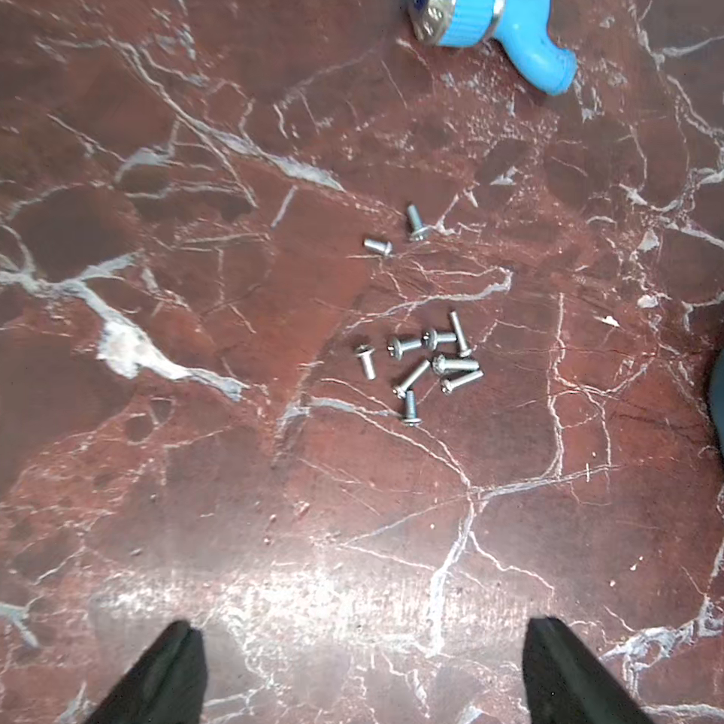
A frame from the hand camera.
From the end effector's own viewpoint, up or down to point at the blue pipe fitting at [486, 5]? It has to go up to point at the blue pipe fitting at [486, 5].
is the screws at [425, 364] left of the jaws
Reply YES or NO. NO.
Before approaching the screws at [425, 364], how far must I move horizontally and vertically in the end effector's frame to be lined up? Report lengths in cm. The alignment correction needed for the screws at [425, 364] in the gripper frame is 3.1cm to the right and 3.1cm down.
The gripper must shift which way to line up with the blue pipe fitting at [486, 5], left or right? I'd say right.
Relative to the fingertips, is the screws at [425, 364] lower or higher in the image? In the image, the screws at [425, 364] appears higher than the fingertips.
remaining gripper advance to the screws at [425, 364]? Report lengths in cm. About 16.3cm.
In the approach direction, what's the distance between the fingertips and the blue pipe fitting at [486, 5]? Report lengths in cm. That'd be 20.9cm.
